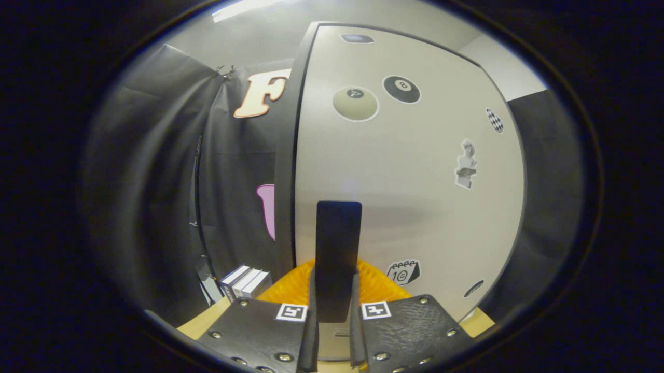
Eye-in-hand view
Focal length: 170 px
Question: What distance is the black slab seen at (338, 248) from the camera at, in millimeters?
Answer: ~108 millimeters

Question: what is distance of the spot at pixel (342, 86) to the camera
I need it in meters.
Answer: ~0.131 meters

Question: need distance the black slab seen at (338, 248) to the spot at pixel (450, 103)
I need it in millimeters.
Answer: ~213 millimeters

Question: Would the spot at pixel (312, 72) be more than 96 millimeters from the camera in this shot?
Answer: yes

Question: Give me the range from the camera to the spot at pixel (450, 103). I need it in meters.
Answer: ~0.139 meters

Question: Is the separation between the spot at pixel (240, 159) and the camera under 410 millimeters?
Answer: no

